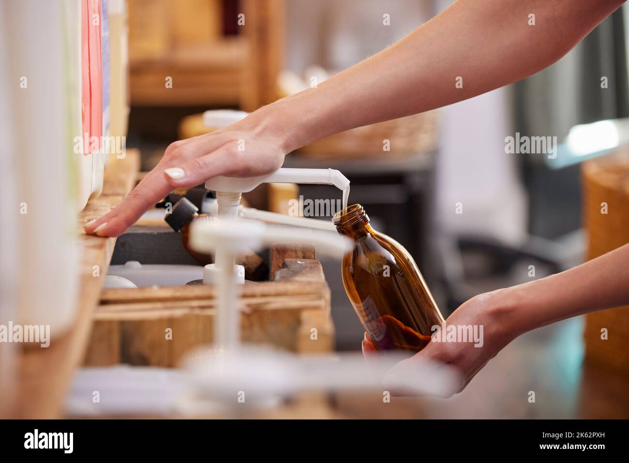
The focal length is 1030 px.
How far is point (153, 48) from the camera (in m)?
3.141
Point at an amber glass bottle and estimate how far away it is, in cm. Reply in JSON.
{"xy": [385, 286], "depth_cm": 117.0}
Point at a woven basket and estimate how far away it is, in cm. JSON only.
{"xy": [375, 137], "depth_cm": 263.4}
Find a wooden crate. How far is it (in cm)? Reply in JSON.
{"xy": [195, 314], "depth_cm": 102.5}
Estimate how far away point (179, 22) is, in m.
3.568
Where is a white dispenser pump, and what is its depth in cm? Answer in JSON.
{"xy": [247, 185], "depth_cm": 115.5}
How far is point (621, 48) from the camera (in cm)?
324.7
